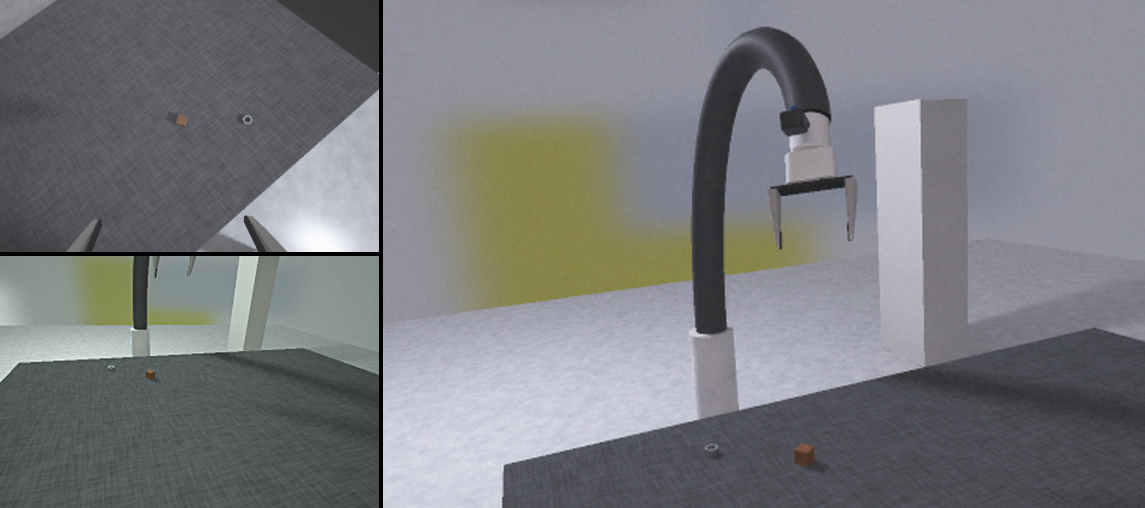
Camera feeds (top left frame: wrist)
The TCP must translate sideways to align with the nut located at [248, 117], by fifteen centimetres right.
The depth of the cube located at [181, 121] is thirty-eight centimetres.
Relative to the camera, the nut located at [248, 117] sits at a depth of thirty-eight centimetres.
